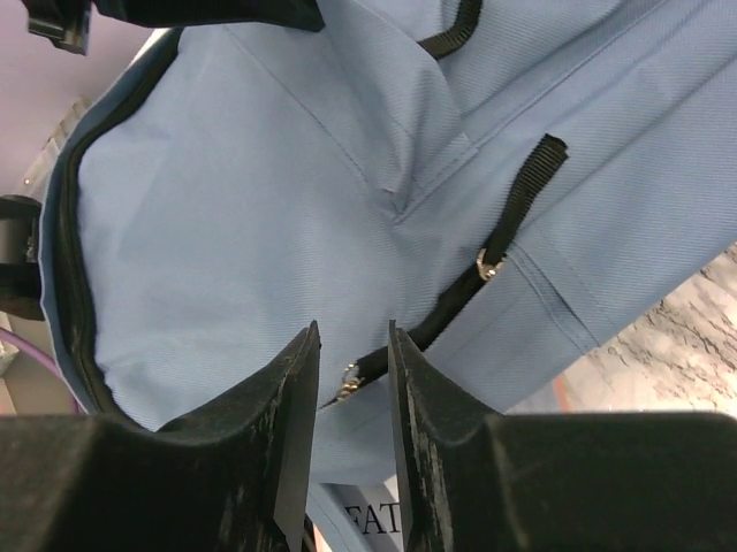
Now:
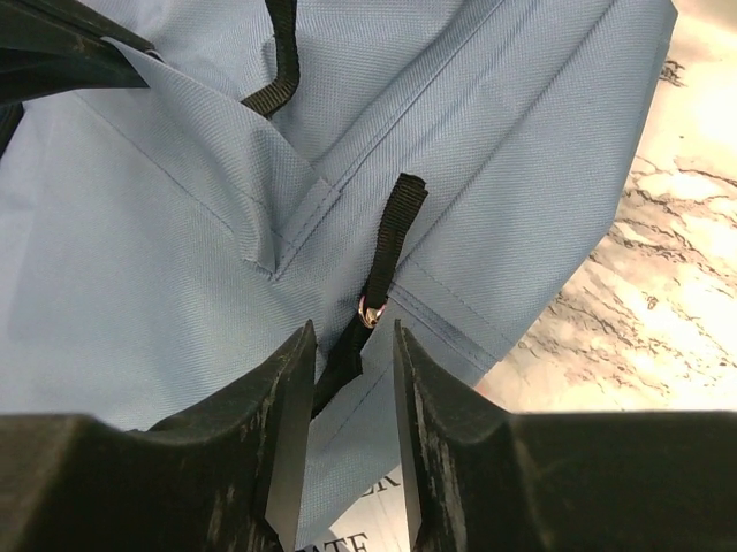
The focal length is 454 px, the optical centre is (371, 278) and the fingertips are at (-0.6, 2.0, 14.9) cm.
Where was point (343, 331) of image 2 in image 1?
[457, 279]
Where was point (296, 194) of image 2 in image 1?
[441, 142]
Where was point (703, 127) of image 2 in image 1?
out of view
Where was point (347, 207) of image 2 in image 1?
[482, 164]
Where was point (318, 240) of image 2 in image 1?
[448, 191]
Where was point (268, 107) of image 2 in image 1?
[439, 51]
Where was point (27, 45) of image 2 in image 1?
out of view
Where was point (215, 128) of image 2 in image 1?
[388, 61]
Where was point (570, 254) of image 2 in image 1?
[696, 252]
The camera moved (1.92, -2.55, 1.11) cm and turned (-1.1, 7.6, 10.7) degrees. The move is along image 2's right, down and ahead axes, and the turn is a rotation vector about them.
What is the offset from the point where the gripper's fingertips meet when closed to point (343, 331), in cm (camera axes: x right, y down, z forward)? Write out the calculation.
Same point in image 1: (457, 279)
Lens distortion: small
With the camera's turn undone = (457, 279) rotated by (1.1, -7.6, -10.7) degrees = (394, 260)
Parallax in y = 260 - 331 = -71 px
Pixels from centre = 260 - 278 = -18 px
Depth = (focal length × move down - pixels from centre × move ahead) / parallax = (454 × (-2.55) - (-18) × 1.11) / (-71) = (-1157.7 - (-19.98)) / (-71) = -1137.72 / (-71) = 16.0 cm
Right of the camera = (x - centre x) × depth / focal length = (343 - 371) × 16.0 / 454 = -1.0 cm
Down from the camera = (y - centre y) × depth / focal length = (331 - 278) × 16.0 / 454 = 1.9 cm
From the fingertips = (right, down, depth) - fingertips = (-1.0, 1.9, 16.0) - (-0.6, 2.0, 14.9) = (-0.4, -0.1, 1.1) cm
Between the fingers? maybe
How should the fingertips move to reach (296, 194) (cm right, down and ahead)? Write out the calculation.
Same point in image 1: (441, 142)
Lens distortion: small
With the camera's turn undone = (441, 142) rotated by (1.1, -7.6, -10.7) degrees = (354, 129)
Parallax in y = 129 - 194 = -65 px
Pixels from centre = 129 - 278 = -149 px
Depth = (focal length × move down - pixels from centre × move ahead) / parallax = (454 × (-2.55) - (-149) × 1.11) / (-65) = (-1157.7 - (-165.39)) / (-65) = -992.31 / (-65) = 15.3 cm
Right of the camera = (x - centre x) × depth / focal length = (296 - 371) × 15.3 / 454 = -2.5 cm
Down from the camera = (y - centre y) × depth / focal length = (194 - 278) × 15.3 / 454 = -2.8 cm
From the fingertips = (right, down, depth) - fingertips = (-2.5, -2.8, 15.3) - (-0.6, 2.0, 14.9) = (-1.9, -4.8, 0.4) cm
Between the fingers? no
